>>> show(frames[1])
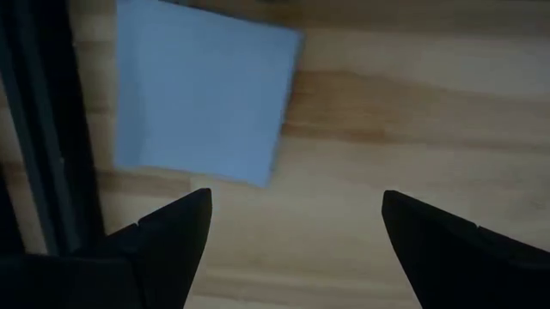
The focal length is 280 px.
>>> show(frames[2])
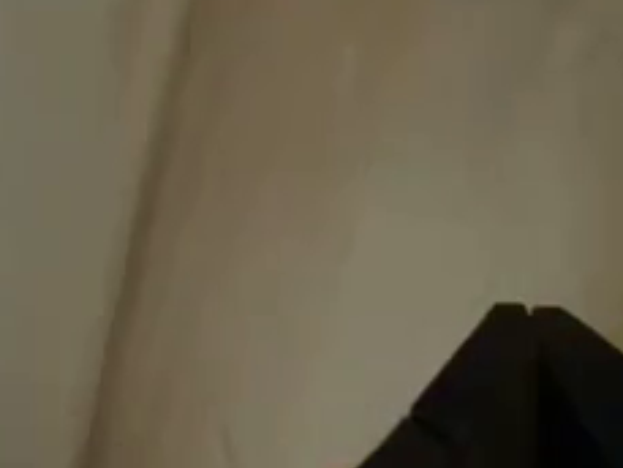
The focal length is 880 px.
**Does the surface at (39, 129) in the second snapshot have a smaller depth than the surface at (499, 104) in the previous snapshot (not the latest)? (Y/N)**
N

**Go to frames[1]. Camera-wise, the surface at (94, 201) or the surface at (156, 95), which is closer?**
surface at (156, 95)

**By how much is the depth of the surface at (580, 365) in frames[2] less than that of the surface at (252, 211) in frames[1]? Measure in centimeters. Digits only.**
6.3

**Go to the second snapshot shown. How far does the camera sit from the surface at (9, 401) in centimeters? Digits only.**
21.3

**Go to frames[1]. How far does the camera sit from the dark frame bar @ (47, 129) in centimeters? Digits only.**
12.3

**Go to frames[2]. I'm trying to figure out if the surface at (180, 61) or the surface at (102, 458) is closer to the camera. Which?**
surface at (180, 61)

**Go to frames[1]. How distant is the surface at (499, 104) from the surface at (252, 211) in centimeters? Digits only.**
12.4

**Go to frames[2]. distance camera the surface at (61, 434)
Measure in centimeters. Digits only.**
21.5

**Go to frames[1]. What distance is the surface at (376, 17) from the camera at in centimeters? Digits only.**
11.1

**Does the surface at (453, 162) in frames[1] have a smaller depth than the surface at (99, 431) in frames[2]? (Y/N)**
Y

